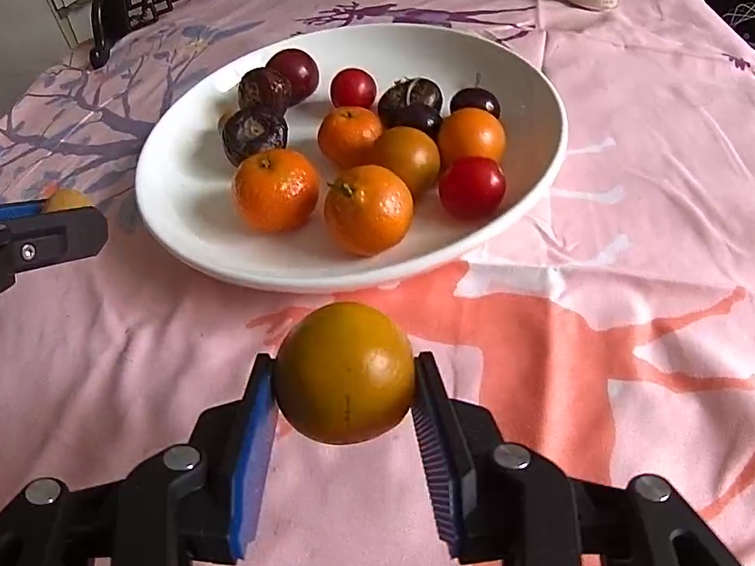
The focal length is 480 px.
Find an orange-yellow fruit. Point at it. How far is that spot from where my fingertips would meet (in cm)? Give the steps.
Where the fingertips would meet: at (352, 378), depth ≈ 12.9 cm
Orange-yellow fruit: at (345, 373), depth ≈ 10.5 cm
Forward = object depth - fingertip depth = 10.5 - 12.9 = -2.4 cm
Right of the fingertips ≈ -0.2 cm
Down from the fingertips ≈ -0.8 cm
Total distance = √(forward² + right² + down²) = √((-2.4)² + (-0.2)² + (-0.8)²) = 2.5 cm
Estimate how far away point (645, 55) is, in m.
0.322
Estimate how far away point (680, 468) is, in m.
0.135
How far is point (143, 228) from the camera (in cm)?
28.6
